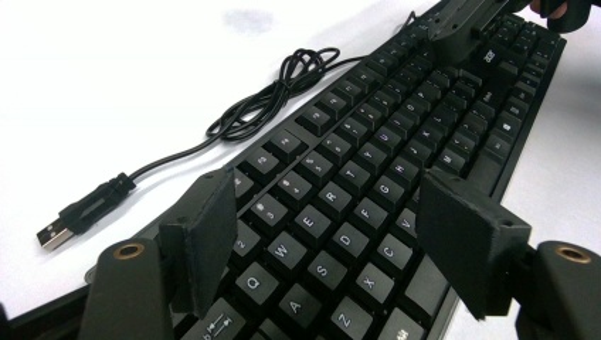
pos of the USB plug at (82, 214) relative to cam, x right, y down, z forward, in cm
(-10.3, 2.1, 14.5)
